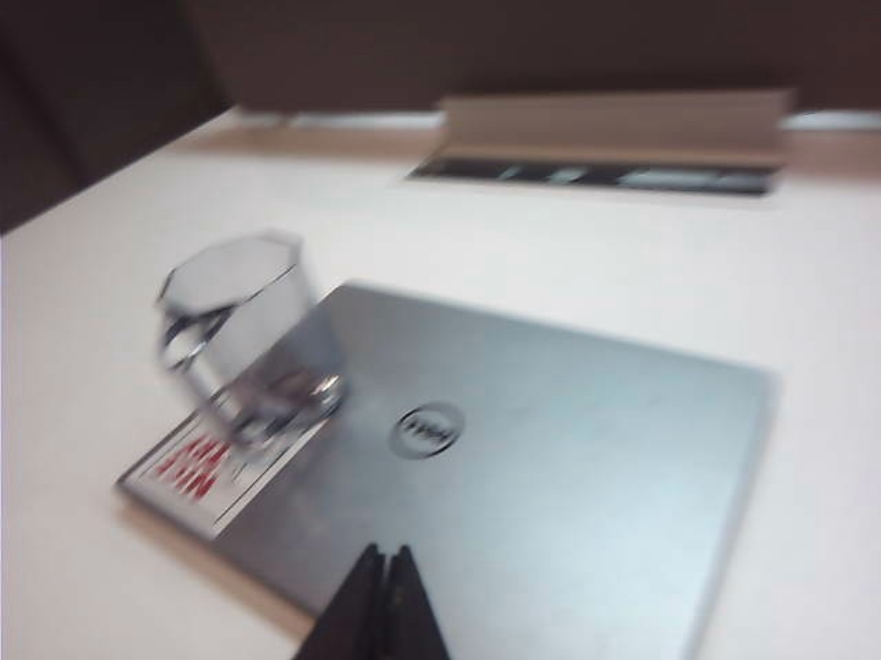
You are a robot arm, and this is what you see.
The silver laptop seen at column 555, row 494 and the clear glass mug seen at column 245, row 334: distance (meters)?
0.178
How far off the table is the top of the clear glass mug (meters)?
0.124
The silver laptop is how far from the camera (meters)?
0.310
